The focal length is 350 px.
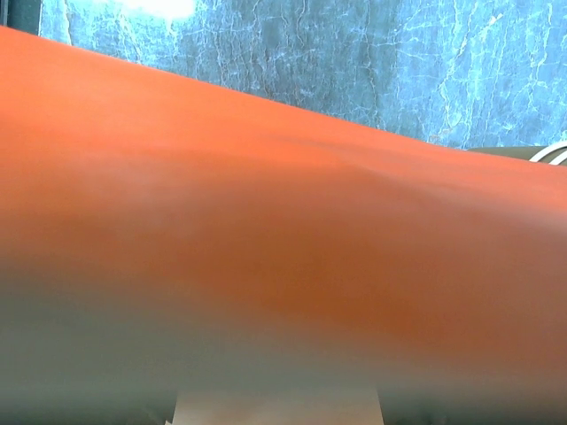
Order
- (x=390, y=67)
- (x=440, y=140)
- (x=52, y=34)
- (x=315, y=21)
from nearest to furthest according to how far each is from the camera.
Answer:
(x=52, y=34), (x=315, y=21), (x=390, y=67), (x=440, y=140)

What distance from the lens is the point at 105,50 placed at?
0.224 m

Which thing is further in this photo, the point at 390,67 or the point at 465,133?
the point at 465,133

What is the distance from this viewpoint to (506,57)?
29.1 centimetres

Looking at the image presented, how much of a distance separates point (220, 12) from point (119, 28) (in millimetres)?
67

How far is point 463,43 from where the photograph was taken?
27.9cm

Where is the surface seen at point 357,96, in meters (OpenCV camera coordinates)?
(0.059, -0.092, 0.271)

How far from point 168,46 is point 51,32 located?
0.070m

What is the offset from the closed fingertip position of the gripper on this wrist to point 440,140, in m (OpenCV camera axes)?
(0.139, -0.084, 0.150)

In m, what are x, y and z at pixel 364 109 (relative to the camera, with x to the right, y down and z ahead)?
(0.066, -0.083, 0.275)

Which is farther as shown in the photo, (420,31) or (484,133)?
(484,133)

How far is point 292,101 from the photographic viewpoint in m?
0.261

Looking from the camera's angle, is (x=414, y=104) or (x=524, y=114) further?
(x=524, y=114)

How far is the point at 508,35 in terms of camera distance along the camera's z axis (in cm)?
28.6

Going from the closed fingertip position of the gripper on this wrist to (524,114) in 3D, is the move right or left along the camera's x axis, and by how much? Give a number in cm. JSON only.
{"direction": "right", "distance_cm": 22.2}

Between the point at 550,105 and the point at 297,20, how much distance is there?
0.814ft

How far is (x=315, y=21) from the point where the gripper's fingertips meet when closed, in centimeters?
19.0

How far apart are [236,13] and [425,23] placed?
0.483ft

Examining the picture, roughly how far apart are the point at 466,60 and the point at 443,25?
0.036m

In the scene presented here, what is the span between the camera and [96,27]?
220mm

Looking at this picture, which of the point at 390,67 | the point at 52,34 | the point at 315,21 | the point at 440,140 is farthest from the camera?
the point at 440,140

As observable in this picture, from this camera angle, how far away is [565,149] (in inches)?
8.30

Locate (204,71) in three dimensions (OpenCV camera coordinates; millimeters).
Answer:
(-54, -100, 242)

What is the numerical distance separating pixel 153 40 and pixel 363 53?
0.498ft

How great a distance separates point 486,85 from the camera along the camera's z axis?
0.964 feet

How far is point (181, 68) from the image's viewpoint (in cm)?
23.8
